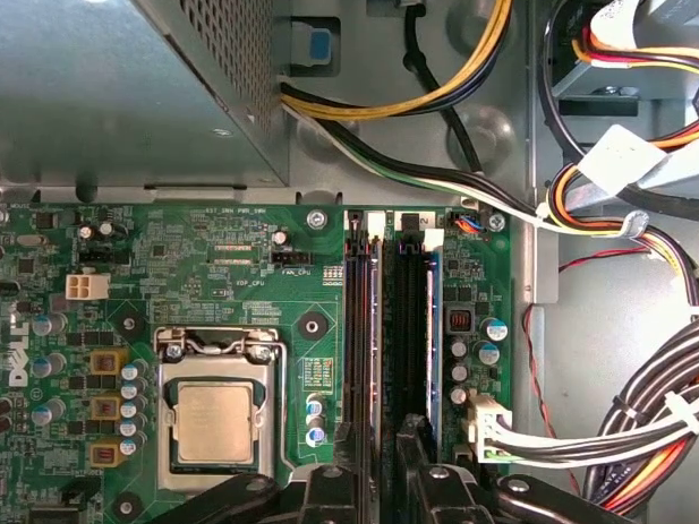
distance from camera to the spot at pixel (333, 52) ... 0.20 m
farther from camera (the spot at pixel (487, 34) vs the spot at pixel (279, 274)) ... the spot at pixel (279, 274)
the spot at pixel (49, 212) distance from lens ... 0.18 m
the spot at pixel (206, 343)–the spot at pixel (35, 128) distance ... 0.10 m
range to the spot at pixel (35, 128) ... 0.12 m
